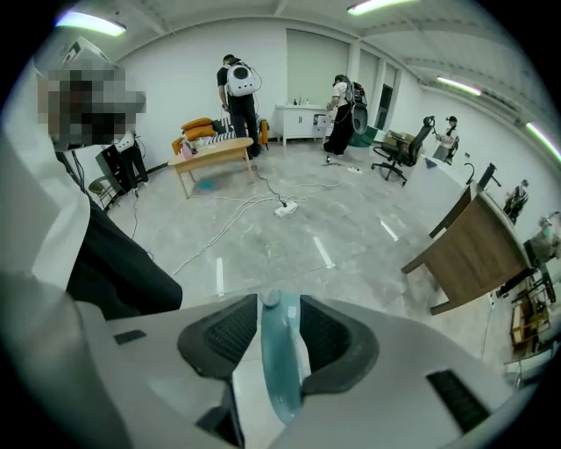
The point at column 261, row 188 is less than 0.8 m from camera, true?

No

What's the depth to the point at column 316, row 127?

2.34 m

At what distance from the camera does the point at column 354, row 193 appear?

1.39 m

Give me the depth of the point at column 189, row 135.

1.81 m

